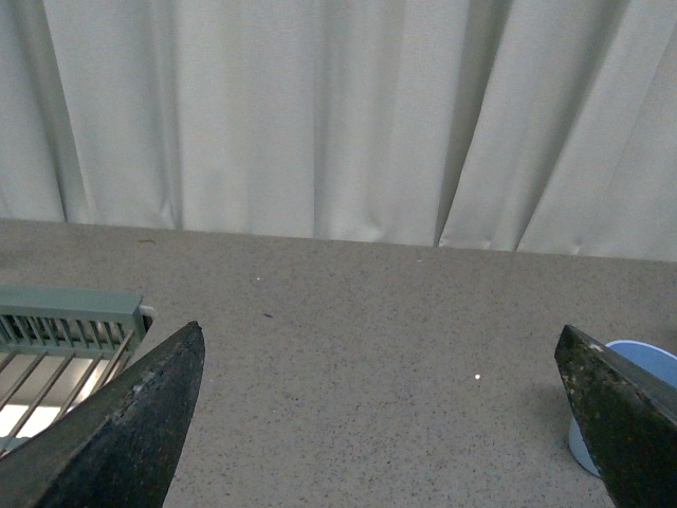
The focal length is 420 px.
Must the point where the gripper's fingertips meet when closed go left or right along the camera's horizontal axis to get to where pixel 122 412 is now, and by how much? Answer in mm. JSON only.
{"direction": "left", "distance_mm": 45}

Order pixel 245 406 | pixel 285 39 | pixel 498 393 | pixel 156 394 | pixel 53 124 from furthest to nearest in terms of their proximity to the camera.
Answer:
pixel 53 124 > pixel 285 39 > pixel 498 393 > pixel 245 406 > pixel 156 394

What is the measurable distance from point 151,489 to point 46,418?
446 mm

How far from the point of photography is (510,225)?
64.7cm

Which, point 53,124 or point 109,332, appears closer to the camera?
point 109,332

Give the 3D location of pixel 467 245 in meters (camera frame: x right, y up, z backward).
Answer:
(0.200, 0.024, -0.655)

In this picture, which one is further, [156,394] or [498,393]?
[498,393]

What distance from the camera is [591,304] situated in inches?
22.29

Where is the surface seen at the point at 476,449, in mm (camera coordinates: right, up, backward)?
(125, -171, -380)

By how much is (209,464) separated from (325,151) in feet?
1.345

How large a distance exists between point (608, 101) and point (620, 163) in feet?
0.341

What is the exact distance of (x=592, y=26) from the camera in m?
0.494

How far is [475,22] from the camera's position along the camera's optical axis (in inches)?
19.53

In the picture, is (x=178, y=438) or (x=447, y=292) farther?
(x=447, y=292)

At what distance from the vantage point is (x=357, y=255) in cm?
62.8

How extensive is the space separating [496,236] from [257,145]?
38.6 cm

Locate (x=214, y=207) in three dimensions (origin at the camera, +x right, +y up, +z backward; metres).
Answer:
(-0.188, 0.080, -0.640)

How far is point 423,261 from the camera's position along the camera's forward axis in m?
0.623

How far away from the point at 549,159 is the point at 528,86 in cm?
11.4

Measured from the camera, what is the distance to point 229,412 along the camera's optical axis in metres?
0.395

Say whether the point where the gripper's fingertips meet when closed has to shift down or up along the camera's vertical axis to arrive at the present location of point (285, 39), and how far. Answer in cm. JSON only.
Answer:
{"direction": "up", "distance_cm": 28.2}

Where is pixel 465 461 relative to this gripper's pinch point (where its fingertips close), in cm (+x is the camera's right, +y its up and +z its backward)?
(10.2, -15.8, -26.7)

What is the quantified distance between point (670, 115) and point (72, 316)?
77.8 cm

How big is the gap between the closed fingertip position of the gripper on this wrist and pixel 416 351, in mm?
390

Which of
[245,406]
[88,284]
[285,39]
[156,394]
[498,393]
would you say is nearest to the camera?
[156,394]

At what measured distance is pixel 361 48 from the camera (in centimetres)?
51.1

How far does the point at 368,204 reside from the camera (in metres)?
0.627
